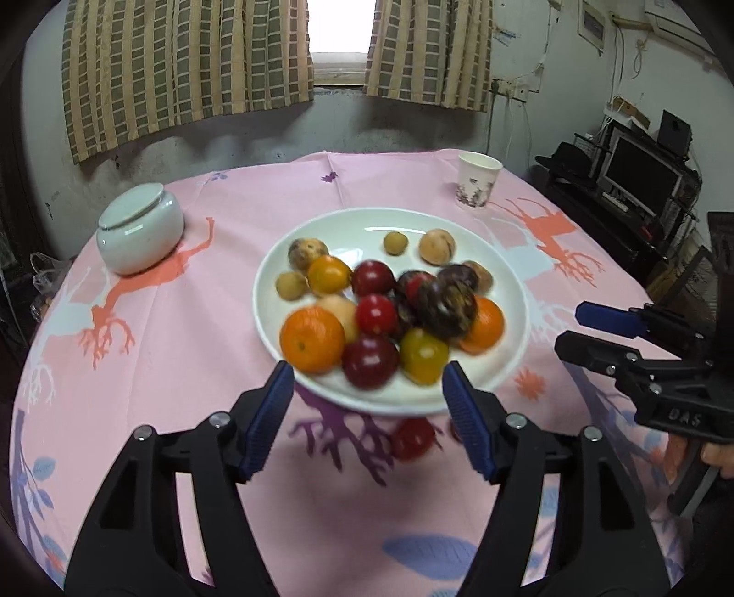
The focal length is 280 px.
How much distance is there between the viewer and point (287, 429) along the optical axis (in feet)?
0.592

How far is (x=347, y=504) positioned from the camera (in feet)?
0.482

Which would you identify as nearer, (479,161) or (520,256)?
(520,256)

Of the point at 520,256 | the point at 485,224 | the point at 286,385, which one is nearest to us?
the point at 286,385

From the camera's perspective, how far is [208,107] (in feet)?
2.031

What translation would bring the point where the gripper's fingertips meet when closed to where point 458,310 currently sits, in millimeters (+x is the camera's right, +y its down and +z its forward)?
(61, -23, 52)

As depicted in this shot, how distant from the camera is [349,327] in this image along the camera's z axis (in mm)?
208

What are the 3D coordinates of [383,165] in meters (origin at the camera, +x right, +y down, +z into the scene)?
(0.032, -0.244, 0.506)

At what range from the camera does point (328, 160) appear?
19.86 inches

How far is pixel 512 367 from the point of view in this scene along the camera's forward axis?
0.611 ft

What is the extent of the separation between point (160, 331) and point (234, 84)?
2.247ft

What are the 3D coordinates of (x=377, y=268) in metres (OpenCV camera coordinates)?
(0.009, -0.020, 0.245)

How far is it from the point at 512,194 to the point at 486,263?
282 millimetres

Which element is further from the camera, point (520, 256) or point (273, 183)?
point (273, 183)

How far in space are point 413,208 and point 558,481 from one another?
1.253 feet

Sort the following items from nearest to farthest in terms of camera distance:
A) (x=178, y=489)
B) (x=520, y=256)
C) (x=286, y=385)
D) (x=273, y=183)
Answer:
(x=286, y=385)
(x=178, y=489)
(x=520, y=256)
(x=273, y=183)

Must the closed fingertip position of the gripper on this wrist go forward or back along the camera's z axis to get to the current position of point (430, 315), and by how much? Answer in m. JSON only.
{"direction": "forward", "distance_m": 0.053}

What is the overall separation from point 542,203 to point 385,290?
423 mm

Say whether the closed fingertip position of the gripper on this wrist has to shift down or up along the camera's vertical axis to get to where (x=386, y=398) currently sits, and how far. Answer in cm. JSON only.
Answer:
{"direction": "down", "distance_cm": 4.1}

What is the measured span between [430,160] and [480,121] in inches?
26.55

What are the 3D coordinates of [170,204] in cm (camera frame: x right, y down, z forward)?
(-26.2, -11.7, 29.7)

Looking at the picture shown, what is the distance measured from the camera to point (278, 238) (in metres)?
0.329

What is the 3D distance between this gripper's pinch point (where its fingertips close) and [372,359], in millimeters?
54

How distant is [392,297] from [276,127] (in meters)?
0.871

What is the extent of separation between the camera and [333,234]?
0.320 meters

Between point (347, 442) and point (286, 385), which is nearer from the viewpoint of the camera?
point (286, 385)

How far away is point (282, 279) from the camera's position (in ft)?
0.821
